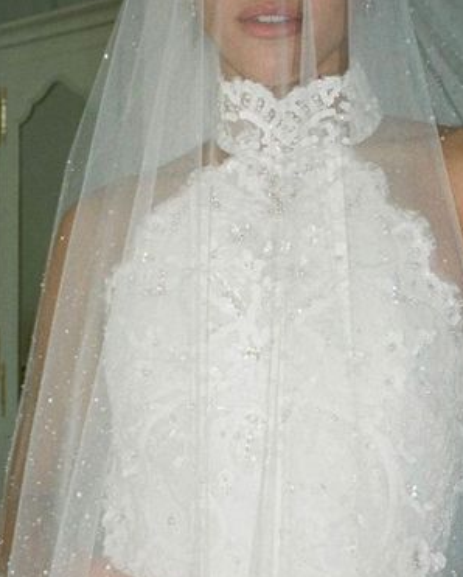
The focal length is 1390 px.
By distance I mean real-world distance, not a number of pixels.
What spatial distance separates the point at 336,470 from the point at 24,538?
277 millimetres

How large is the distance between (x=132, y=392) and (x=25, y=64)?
3.69m

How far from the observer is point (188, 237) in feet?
3.55

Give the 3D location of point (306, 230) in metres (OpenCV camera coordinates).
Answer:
(0.06, -0.04, 1.03)

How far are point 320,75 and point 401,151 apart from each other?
0.09 metres

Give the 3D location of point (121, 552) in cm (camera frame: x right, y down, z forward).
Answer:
(-8, 20, 105)

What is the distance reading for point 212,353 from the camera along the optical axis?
1024 millimetres

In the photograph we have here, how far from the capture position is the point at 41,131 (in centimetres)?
455

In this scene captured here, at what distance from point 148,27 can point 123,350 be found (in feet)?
0.87

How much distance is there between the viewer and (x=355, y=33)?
1075 millimetres

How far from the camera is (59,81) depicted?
4.47m

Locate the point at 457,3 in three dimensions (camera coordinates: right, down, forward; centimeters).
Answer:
(18, -23, 117)

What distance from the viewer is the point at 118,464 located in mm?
1057

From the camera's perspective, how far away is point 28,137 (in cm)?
458

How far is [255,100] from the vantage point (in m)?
1.09

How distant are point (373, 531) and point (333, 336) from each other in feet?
0.47

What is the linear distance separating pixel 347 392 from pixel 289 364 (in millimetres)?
46

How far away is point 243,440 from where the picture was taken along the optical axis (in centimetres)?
101
